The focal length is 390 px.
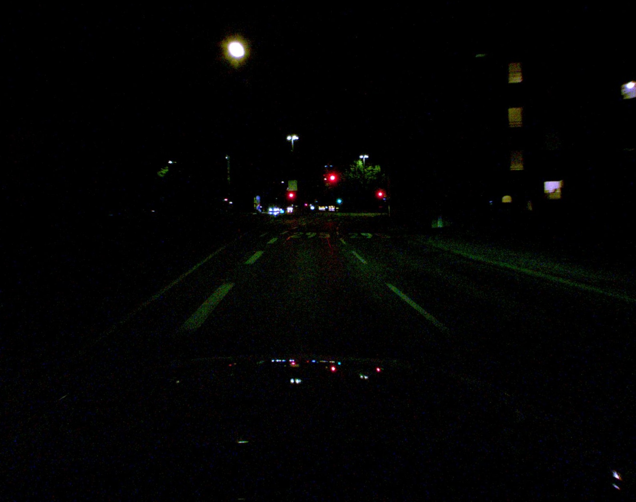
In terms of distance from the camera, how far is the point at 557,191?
26.1 m

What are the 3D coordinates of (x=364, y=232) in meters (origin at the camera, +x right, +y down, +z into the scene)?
(2.86, -1.19, 24.89)

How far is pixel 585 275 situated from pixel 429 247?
7046 millimetres

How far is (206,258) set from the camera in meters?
11.5

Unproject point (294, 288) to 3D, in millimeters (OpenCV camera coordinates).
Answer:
(-451, 702, 7430)

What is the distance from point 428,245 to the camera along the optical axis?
51.9 feet

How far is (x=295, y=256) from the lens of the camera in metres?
12.2

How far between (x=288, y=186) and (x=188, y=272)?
55.0 metres

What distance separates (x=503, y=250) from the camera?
12.7 metres

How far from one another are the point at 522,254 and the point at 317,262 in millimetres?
5908

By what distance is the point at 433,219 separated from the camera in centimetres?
2644

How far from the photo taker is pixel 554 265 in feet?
31.3

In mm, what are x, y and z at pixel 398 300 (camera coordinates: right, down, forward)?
(1302, 779, 6641)

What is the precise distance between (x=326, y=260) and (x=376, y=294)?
180 inches

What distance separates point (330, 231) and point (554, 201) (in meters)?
14.1

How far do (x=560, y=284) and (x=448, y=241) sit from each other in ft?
26.3

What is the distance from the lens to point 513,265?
9.79 metres

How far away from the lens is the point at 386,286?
767 cm
